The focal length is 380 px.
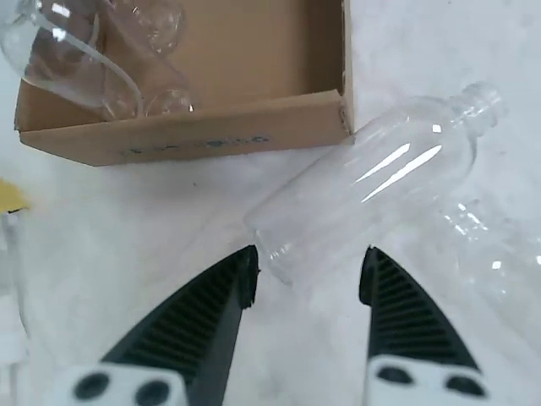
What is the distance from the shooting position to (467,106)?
7.00 inches

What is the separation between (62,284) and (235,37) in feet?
0.596

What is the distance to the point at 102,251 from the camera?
0.231m

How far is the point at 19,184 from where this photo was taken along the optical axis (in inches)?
10.44

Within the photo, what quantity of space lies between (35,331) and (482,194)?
0.259 metres

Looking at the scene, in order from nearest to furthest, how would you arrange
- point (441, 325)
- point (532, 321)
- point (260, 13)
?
point (441, 325) → point (532, 321) → point (260, 13)

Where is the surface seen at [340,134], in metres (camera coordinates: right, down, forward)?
(0.034, -0.030, 0.175)

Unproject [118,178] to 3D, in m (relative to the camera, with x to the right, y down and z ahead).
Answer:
(-0.090, -0.012, 0.235)

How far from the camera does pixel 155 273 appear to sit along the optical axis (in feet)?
0.712

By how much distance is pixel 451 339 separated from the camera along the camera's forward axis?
0.087 m

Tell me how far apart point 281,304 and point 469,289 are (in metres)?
0.085

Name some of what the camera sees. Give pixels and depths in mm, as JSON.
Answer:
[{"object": "open-necked bottle", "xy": [373, 182], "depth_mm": 187}]

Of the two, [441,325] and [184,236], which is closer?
[441,325]

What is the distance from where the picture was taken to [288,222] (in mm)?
199

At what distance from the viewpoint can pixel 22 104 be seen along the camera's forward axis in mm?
178

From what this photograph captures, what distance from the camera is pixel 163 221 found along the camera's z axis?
220 mm

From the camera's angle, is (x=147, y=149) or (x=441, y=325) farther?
(x=147, y=149)

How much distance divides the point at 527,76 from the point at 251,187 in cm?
13.9
